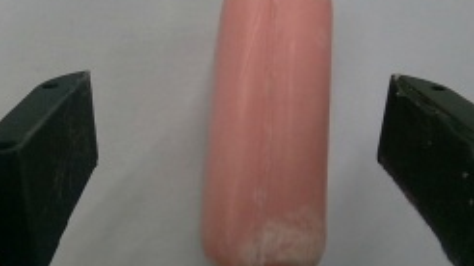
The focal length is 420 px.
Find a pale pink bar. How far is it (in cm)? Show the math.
Pixel: (266, 157)
Edge pixels: (211, 121), (327, 125)
Size in the image = √((327 − 211)² + (125 − 121)²) = 116 px
Physical size ≈ 2.9 cm
Distance = focal length × physical size / size in the image = 420 × 2.9 / 116 = 10.5 cm
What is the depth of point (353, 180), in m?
0.152
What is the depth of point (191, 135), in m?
0.153
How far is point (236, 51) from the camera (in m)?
0.106
